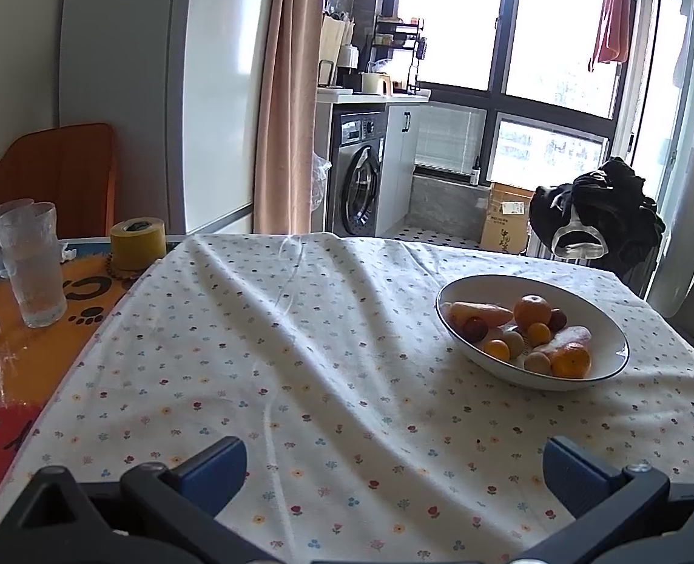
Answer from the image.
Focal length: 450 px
The distance from the camera to the spot at 499,213 is 101.5 inches.
Straight-line distance, the white bowl at 608,323 to the yellow tape roll at 138,242: 23.4 inches.
The segment joining the spot at 679,382 and the spot at 93,53 has a length of 57.6 inches.
The camera is separated from the white bowl at 608,323 by 17.4 inches.
The spot at 601,203 sits 48.2 inches from the camera.
From the look of it, the yellow tape roll at 138,242 is 22.2 inches from the camera.
